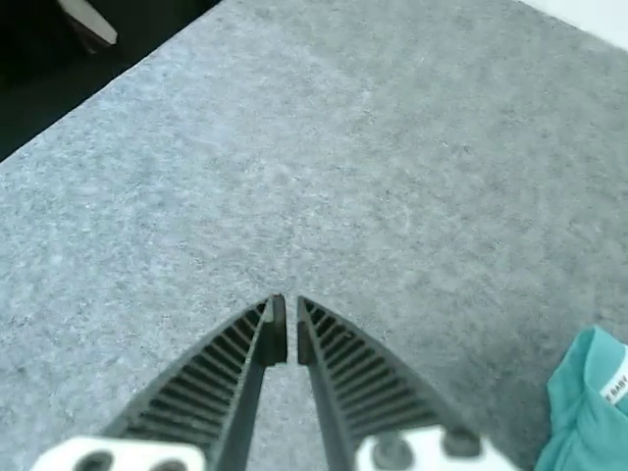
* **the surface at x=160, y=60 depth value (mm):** 404
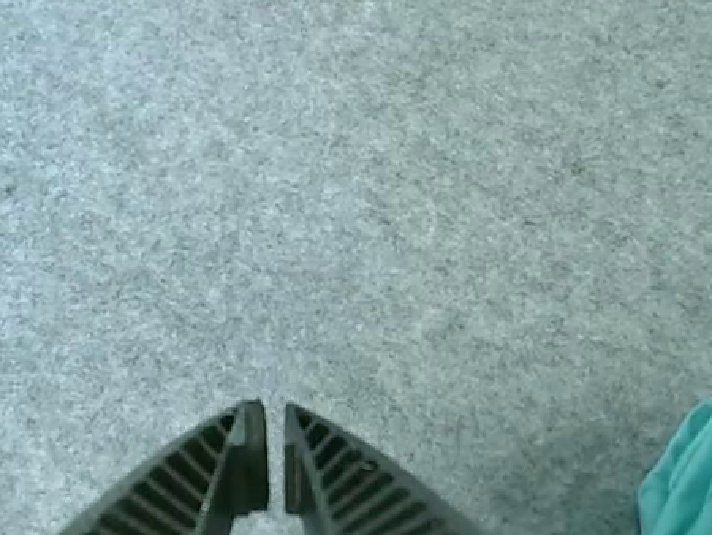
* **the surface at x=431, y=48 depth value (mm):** 356
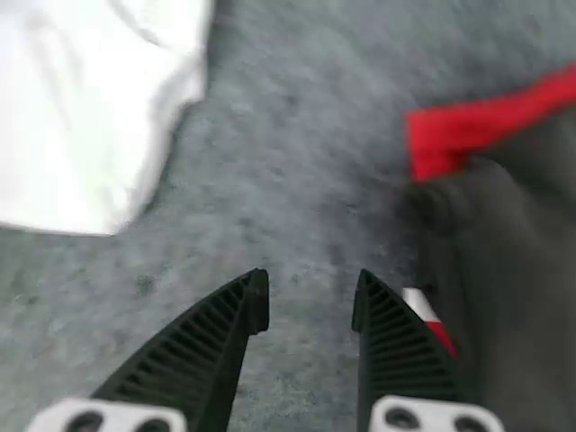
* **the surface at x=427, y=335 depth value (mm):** 99
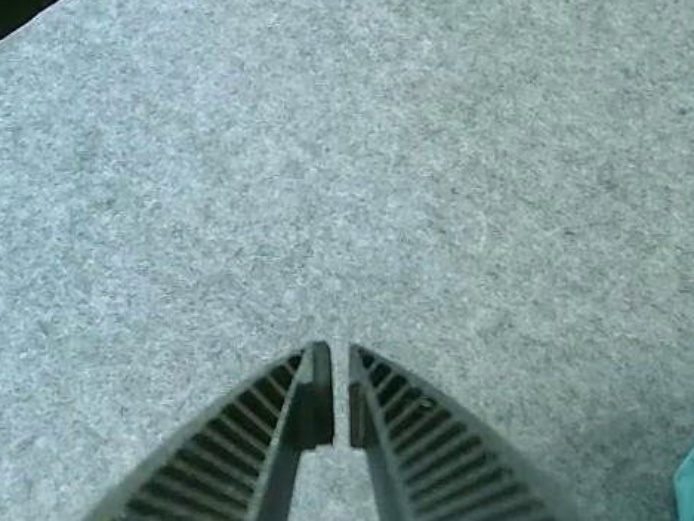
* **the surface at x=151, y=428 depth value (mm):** 294
